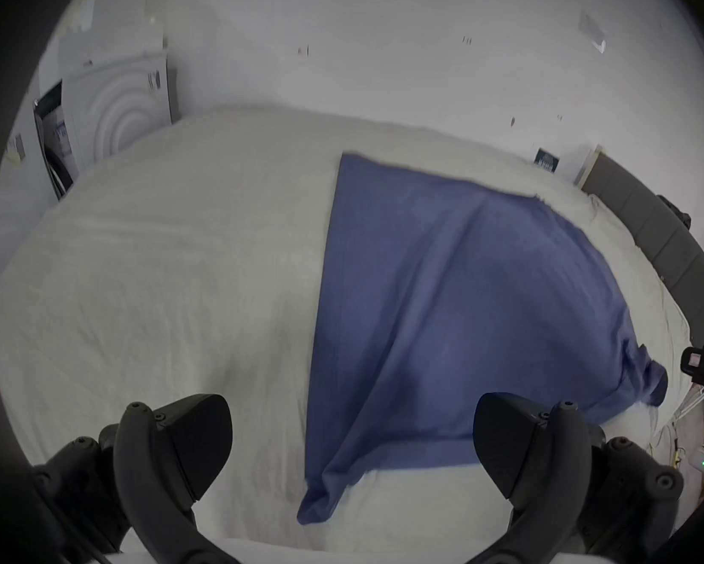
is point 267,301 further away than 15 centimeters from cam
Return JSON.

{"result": true}

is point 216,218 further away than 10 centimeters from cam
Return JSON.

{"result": true}

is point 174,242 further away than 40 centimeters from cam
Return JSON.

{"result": false}

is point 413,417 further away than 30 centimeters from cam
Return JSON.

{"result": false}

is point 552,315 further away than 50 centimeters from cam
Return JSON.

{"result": false}

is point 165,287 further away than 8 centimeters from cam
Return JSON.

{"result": true}

